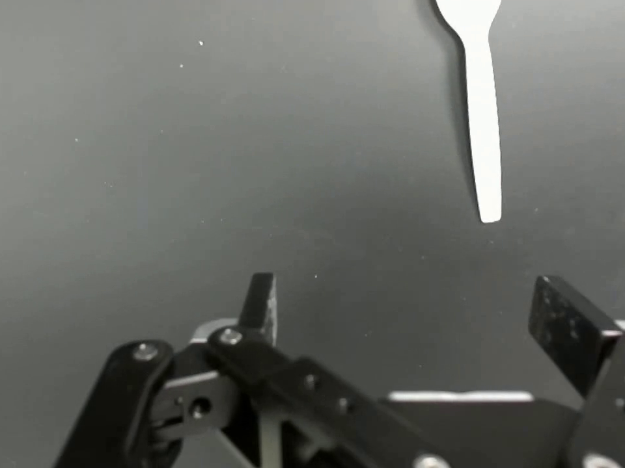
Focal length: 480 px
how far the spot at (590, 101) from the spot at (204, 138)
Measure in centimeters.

20.0 cm.

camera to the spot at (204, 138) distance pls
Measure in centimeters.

25.7 cm.

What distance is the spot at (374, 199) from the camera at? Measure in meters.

0.259 m.

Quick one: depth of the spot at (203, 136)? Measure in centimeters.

25.7 cm.

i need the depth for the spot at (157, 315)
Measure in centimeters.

28.3 cm.

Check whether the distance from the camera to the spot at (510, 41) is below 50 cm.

Yep.

